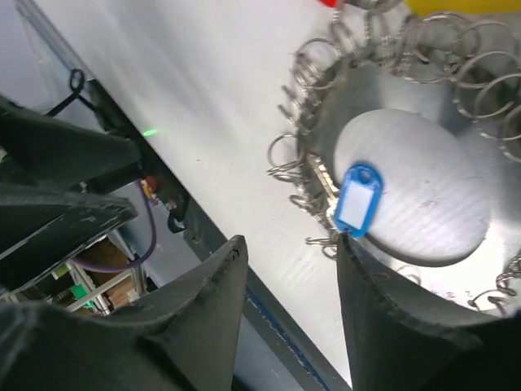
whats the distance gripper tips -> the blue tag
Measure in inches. approx. 2.3 inches
